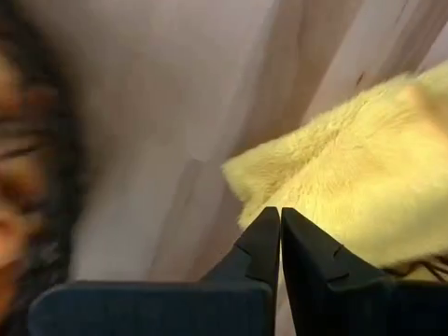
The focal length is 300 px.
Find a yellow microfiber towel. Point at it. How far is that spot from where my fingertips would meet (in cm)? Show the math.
Where the fingertips would meet: pixel (281, 223), depth ≈ 11.0 cm
Yellow microfiber towel: pixel (414, 169), depth ≈ 12.8 cm
Forward = object depth - fingertip depth = 12.8 - 11.0 = 1.8 cm
Right of the fingertips ≈ 5.8 cm
Down from the fingertips ≈ -2.0 cm
Total distance = sqrt(forward^2 + right^2 + down^2) = sqrt(1.8^2 + 5.8^2 + (-2.0)^2) = 6.4 cm
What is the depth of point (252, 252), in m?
0.071
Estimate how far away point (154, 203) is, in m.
0.217
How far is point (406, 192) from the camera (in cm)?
12.9
